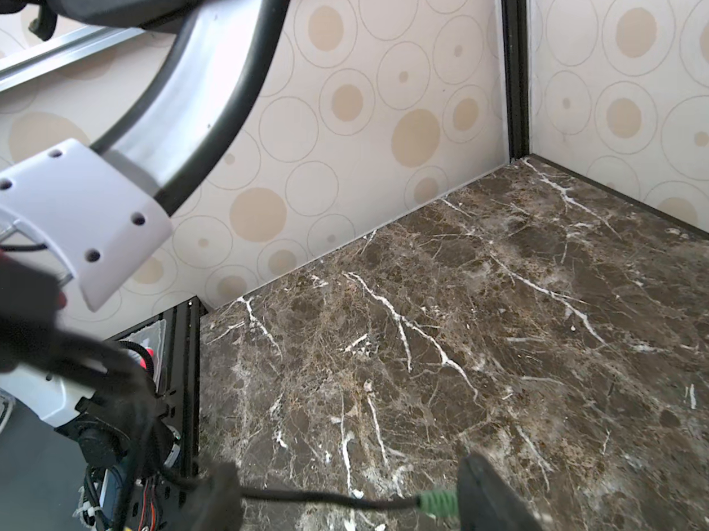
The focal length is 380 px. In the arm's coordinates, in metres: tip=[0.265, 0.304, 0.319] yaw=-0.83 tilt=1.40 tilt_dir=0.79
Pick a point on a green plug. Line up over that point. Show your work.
Green plug: pixel (435, 502)
Where the gripper would land: below the image
Error right in the image ≈ 0.000 m
Error up in the image ≈ 0.114 m
Image right, in the arm's axes = (cos(yaw), sin(yaw)) = (cos(-0.83), sin(-0.83)) = (0.675, -0.738)
Image up, in the arm's axes = (-sin(yaw), cos(yaw)) = (0.738, 0.675)
Move = error right × image right + error up × image up = 0.000 × (0.675, -0.738) + 0.114 × (0.738, 0.675) = (0.084, 0.077) m
New position = tip + move = (0.265, 0.304) + (0.084, 0.077) = (0.349, 0.381) m
Distance to move = √(0.084² + 0.077²) = 0.114 m
Lined up before the move (within 0.02 m)? 0.114 ≥ 0.02, so no
